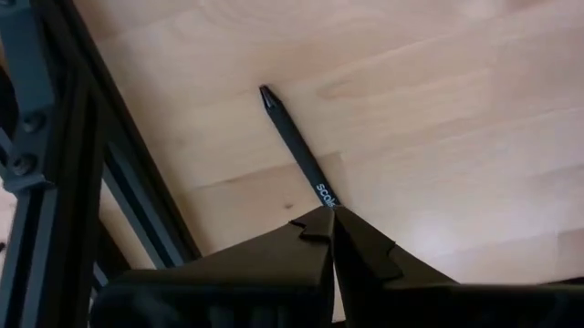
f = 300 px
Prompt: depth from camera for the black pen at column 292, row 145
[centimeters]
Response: The camera is 17.1 centimeters from the black pen at column 292, row 145.

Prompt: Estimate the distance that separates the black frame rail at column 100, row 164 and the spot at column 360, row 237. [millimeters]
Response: It's about 122 millimeters.

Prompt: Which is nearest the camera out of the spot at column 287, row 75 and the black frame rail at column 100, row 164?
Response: The black frame rail at column 100, row 164 is closer.

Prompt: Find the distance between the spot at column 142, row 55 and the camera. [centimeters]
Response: 15.2 centimeters or so.

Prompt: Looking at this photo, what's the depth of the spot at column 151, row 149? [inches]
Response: 6.9 inches or so.

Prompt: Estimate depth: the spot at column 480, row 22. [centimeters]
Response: Looks like 14.7 centimeters.

